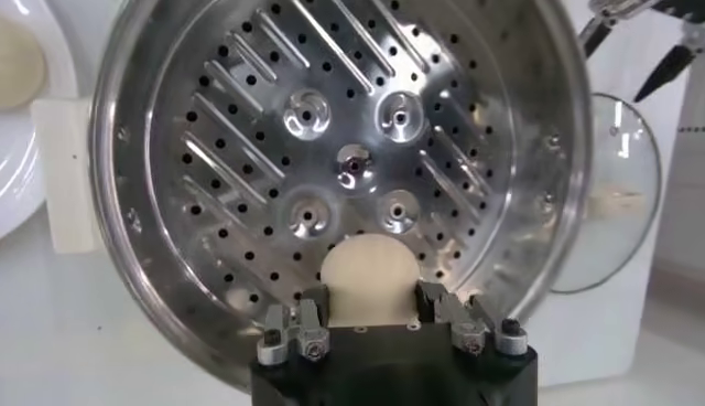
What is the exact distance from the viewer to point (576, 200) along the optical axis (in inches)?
10.29

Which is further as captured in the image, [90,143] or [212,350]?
[212,350]

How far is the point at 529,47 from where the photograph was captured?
254 millimetres

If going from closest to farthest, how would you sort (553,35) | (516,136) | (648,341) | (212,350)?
(212,350), (553,35), (516,136), (648,341)

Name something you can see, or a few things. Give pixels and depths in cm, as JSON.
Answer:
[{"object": "steamer", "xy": [166, 167], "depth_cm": 23.2}]

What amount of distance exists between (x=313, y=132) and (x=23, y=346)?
38.8 centimetres

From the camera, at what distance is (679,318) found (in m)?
0.79

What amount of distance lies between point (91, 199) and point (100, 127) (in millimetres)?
43

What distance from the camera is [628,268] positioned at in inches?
22.13

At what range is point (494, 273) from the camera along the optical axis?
0.980 feet

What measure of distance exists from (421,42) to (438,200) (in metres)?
0.12

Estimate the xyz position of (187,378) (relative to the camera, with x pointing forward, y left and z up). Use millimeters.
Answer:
(429, 200, -201)

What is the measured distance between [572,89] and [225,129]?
0.24 metres

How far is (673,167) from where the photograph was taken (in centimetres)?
75.9

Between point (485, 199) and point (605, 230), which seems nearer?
point (485, 199)

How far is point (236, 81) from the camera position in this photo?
0.800ft

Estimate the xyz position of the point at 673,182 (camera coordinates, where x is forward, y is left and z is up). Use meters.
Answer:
(0.763, -0.676, 0.058)

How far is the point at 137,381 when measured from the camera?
41.3cm
